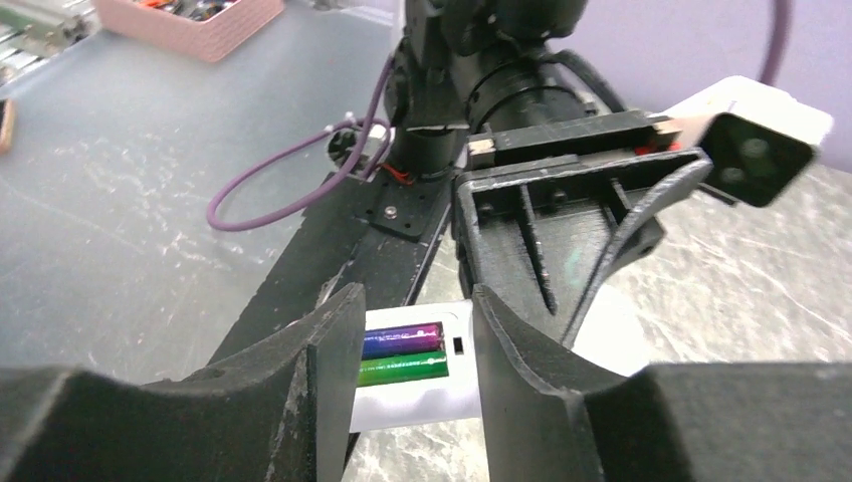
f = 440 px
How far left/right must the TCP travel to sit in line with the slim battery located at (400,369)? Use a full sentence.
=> The left/right displacement of the slim battery located at (400,369) relative to the tool tip is 0.6 cm to the left.
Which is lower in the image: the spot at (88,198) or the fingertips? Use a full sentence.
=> In the image, the fingertips appear lower than the spot at (88,198).
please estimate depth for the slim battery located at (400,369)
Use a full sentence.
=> The depth at the slim battery located at (400,369) is 15.7 cm.
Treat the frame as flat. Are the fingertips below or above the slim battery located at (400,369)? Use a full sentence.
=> In the frame, the fingertips are above the slim battery located at (400,369).
